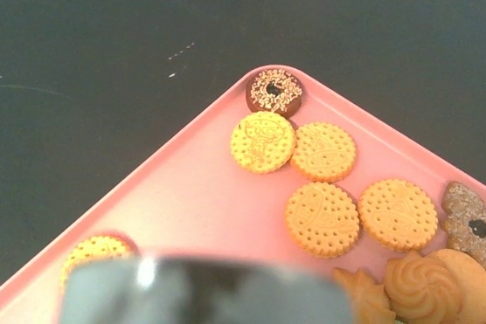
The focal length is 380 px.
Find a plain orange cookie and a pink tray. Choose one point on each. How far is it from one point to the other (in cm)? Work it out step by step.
Plain orange cookie: pixel (102, 247), depth ≈ 24.1 cm
Pink tray: pixel (188, 205), depth ≈ 26.4 cm
Gap in the image plane ≈ 5.8 cm
Depth gap = 26.4 − 24.1 = 2.3 cm
Straight-line distance = √(gap in the image plane² + depth gap²) = √(5.8² + 2.3²) = 6.2 cm
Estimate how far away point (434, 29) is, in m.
0.34
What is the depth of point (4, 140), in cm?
31.2
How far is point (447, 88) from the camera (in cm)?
30.7
